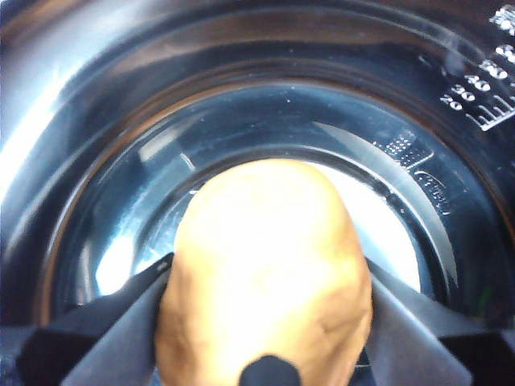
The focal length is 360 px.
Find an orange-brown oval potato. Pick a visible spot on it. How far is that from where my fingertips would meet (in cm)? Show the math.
Where the fingertips would meet: pixel (263, 261), depth ≈ 13.4 cm
Orange-brown oval potato: pixel (270, 277), depth ≈ 8.2 cm
Ahead = object depth − fingertip depth = 8.2 − 13.4 = -5.2 cm
Right of the fingertips ≈ 0.2 cm
Down from the fingertips ≈ -0.7 cm
Straight-line distance = √(ahead² + right² + down²) = √((-5.2)² + 0.2² + (-0.7)²) = 5.3 cm
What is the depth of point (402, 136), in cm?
14.9
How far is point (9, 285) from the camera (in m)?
0.127
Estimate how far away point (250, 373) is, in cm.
6.9
